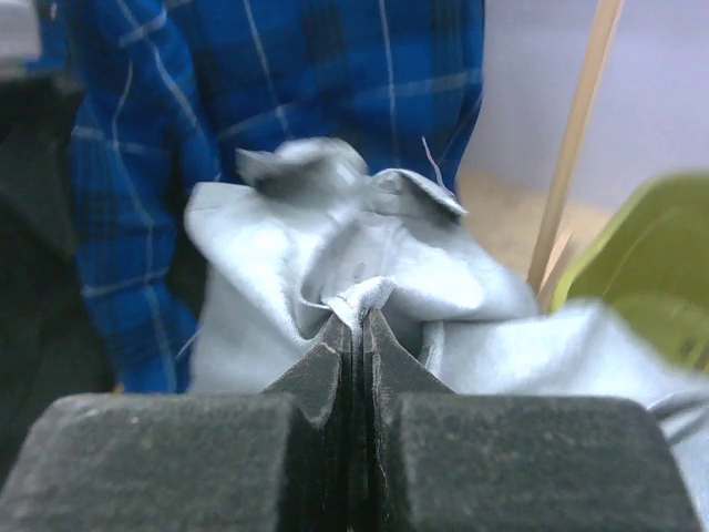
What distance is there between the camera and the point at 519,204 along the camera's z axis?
0.639 metres

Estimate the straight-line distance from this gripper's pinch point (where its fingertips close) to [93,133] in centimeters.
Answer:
30.2

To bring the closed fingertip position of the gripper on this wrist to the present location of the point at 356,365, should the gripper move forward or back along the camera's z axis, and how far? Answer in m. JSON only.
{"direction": "back", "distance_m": 0.043}

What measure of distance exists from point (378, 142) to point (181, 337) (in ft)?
0.956

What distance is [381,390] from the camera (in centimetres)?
7.9

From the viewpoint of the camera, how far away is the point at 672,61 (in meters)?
0.479

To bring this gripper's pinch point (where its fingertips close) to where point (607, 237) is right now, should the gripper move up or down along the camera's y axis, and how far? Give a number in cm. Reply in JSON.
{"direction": "up", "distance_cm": 4.1}

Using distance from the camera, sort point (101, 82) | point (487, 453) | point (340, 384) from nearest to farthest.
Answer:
point (487, 453) → point (340, 384) → point (101, 82)

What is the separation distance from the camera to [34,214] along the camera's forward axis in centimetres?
30.4

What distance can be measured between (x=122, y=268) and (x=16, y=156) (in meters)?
0.119

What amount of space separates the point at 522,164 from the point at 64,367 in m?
0.641

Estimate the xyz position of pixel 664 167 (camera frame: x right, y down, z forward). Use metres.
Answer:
(0.380, -0.131, 0.540)

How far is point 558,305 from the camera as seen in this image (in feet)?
0.915

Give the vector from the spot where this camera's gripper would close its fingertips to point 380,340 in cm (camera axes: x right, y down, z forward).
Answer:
(0.6, 0.2, -4.0)

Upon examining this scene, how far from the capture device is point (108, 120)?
343 millimetres

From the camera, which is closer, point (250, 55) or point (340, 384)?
point (340, 384)

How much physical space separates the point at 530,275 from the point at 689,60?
30.0 cm

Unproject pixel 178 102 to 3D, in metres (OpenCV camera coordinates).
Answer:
(-0.153, -0.141, 0.360)

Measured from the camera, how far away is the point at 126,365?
15.42 inches

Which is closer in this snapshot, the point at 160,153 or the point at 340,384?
the point at 340,384

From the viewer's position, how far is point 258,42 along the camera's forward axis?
38.2cm

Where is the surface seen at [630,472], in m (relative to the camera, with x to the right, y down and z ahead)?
(0.019, 0.014, 0.031)

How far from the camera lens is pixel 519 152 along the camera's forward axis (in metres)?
0.647

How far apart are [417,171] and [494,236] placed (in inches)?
6.50

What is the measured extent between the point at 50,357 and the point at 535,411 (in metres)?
0.535

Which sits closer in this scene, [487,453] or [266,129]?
[487,453]

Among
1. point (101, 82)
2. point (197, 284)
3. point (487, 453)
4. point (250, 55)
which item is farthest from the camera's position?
point (197, 284)
